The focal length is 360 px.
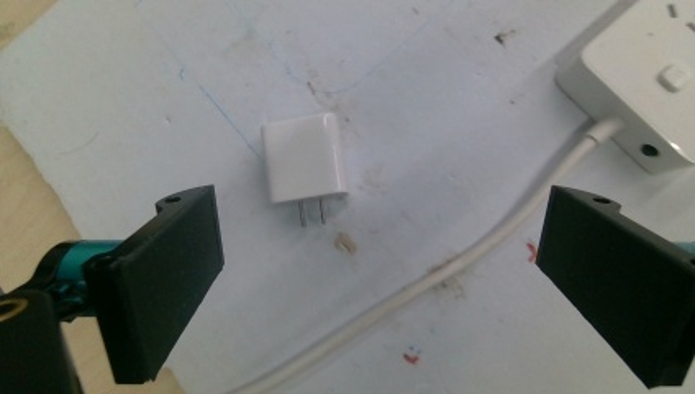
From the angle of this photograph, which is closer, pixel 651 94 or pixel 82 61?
pixel 651 94

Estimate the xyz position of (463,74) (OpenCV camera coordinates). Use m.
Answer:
(0.074, -0.079, 0.228)

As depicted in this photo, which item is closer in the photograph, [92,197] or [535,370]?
[535,370]

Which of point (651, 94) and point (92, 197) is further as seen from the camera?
point (92, 197)

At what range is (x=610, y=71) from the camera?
0.622 feet

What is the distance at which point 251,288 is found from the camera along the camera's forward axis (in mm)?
229

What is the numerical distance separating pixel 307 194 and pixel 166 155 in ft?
0.379

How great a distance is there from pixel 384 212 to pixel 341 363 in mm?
96

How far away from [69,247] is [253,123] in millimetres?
176

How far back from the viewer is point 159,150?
24.8 cm

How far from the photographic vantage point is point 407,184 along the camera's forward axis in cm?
22.5

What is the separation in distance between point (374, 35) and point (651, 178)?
19.1 centimetres

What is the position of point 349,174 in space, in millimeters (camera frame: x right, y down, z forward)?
(1, -14, 229)

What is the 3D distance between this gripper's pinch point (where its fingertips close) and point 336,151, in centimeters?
10.0

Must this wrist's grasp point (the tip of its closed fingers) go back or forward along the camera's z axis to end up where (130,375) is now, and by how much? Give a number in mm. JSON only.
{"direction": "back", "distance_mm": 47}

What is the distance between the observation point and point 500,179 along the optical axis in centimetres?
21.8

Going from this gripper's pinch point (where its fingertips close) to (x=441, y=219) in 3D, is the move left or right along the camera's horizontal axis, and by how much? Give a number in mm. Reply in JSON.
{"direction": "right", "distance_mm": 48}

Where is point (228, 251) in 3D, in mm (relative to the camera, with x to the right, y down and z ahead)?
(-78, 36, 234)

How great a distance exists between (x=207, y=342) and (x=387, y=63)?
0.216 m

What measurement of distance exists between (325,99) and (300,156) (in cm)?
5.3

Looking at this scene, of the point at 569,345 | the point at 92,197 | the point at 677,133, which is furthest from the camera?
the point at 92,197

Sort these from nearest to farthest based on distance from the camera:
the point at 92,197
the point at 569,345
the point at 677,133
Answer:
the point at 677,133, the point at 569,345, the point at 92,197

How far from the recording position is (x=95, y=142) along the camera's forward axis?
25.4 centimetres

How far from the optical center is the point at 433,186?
0.223 metres

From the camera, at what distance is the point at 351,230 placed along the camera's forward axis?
226 mm

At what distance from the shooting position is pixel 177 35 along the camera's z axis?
255mm

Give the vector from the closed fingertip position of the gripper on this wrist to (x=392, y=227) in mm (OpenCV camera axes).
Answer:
(18, 11, 109)
